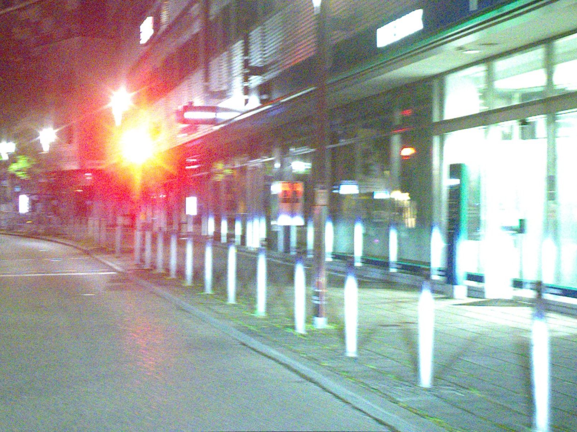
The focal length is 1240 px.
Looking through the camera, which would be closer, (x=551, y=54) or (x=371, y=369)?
(x=371, y=369)

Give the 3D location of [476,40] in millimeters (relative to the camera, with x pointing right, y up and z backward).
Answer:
(2283, 2120, -15003)

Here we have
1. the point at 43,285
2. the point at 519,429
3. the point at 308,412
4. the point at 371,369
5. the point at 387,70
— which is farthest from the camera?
the point at 43,285

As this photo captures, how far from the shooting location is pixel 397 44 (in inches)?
671

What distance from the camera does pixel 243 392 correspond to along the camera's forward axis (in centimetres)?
987

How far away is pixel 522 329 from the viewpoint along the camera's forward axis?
1365 cm

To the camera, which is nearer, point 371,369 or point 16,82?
point 371,369

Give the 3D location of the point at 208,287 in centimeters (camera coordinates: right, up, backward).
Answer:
(-133, -118, -2044)

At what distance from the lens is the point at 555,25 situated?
1439 cm

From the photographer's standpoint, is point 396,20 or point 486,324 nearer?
point 486,324

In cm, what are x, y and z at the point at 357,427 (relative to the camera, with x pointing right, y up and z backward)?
(46, -142, -833)

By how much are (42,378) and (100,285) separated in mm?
12394

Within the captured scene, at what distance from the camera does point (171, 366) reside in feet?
37.6

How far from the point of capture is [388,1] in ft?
59.5

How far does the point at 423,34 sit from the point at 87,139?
57.9 m

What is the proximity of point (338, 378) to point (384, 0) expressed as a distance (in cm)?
949

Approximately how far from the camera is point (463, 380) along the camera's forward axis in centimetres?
992

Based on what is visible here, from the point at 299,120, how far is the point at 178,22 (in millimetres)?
13486

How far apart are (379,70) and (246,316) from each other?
16.3 feet

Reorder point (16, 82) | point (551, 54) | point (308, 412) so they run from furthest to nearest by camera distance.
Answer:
1. point (16, 82)
2. point (551, 54)
3. point (308, 412)

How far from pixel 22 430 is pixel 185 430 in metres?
1.11

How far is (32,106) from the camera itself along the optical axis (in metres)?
73.6

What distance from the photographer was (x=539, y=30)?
14.8m
